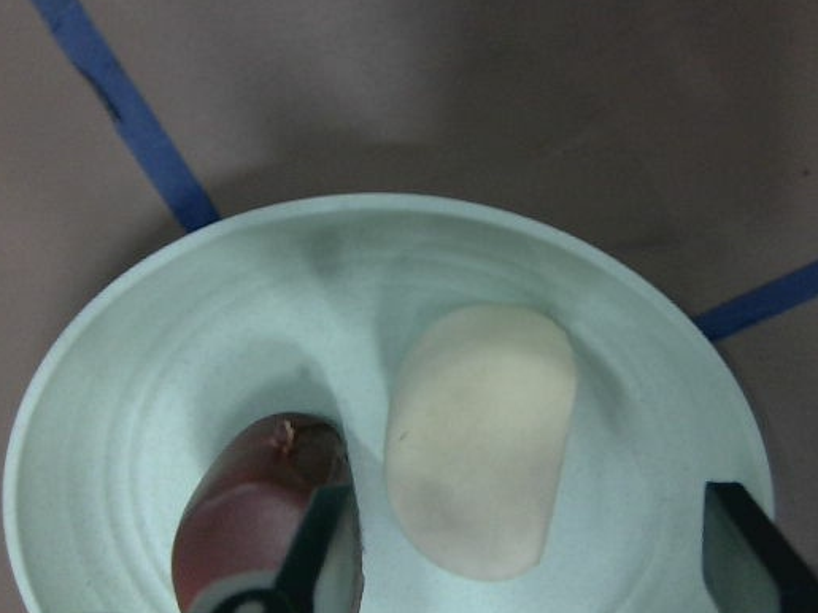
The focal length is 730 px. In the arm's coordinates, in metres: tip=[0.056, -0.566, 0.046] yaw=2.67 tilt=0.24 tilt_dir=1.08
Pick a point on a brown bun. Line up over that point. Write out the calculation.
Brown bun: pixel (250, 528)
Where the gripper would land: (522, 493)
Gap right in the image ~ -0.063 m
Gap up in the image ~ -0.010 m
Image right, in the arm's axes = (cos(yaw), sin(yaw)) = (cos(2.67), sin(2.67)) = (-0.891, 0.454)
Image up, in the arm's axes = (-sin(yaw), cos(yaw)) = (-0.454, -0.891)
Move = gap right * image right + gap up * image up = -0.063 * (-0.891, 0.454) + (-0.010) * (-0.454, -0.891) = (0.061, -0.020) m
New position = tip + move = (0.056, -0.566) + (0.061, -0.020) = (0.117, -0.586) m
Distance to move = sqrt(0.061**2 + (-0.020)**2) = 0.064 m
Lined up already (within 0.02 m)? 0.064 >= 0.02, so no
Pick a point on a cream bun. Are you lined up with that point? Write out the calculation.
Cream bun: pixel (480, 458)
Where the gripper would land: (522, 493)
Gap right in the image ~ -0.010 m
Gap up in the image ~ 0.008 m
Image right, in the arm's axes = (cos(yaw), sin(yaw)) = (cos(2.67), sin(2.67)) = (-0.891, 0.454)
Image up, in the arm's axes = (-sin(yaw), cos(yaw)) = (-0.454, -0.891)
Move = gap right * image right + gap up * image up = -0.010 * (-0.891, 0.454) + 0.008 * (-0.454, -0.891) = (0.005, -0.012) m
New position = tip + move = (0.056, -0.566) + (0.005, -0.012) = (0.061, -0.578) m
Distance to move = sqrt(0.005**2 + (-0.012)**2) = 0.013 m
Lined up (within 0.02 m)? 0.013 < 0.02, so yes
